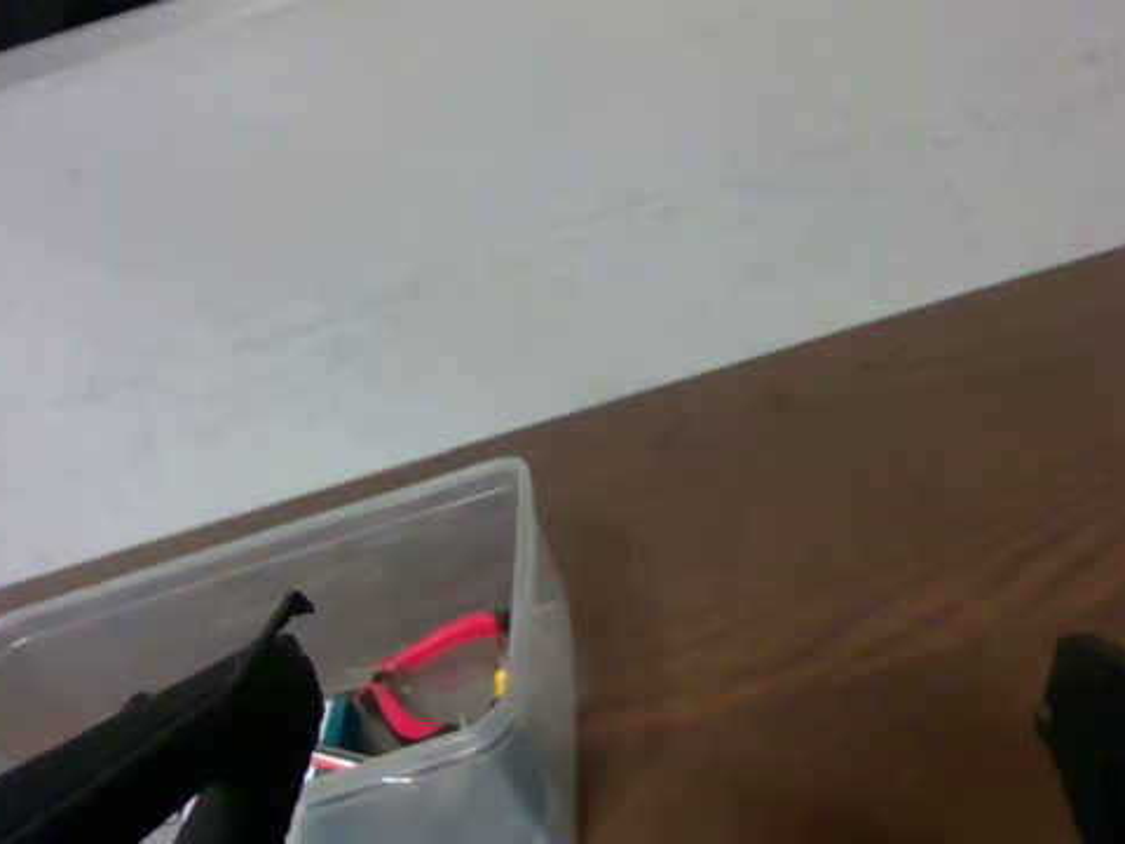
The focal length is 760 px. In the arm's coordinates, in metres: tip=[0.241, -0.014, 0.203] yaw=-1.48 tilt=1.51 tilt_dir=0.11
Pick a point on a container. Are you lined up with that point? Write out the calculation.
Container: pixel (418, 559)
Going straight down, the gripper lands: below the image
Error right in the image ~ -0.195 m
Error up in the image ~ 0.271 m
Image right, in the arm's axes = (cos(yaw), sin(yaw)) = (cos(-1.48), sin(-1.48)) = (0.091, -0.996)
Image up, in the arm's axes = (-sin(yaw), cos(yaw)) = (0.996, 0.091)
Move = error right * image right + error up * image up = -0.195 * (0.091, -0.996) + 0.271 * (0.996, 0.091) = (0.252, 0.219) m
Goal = tip + move = (0.241, -0.014) + (0.252, 0.219) = (0.493, 0.205) m
Length of the move = sqrt(0.252**2 + 0.219**2) = 0.334 m
Lined up (within 0.02 m)? 0.334 >= 0.02, so no
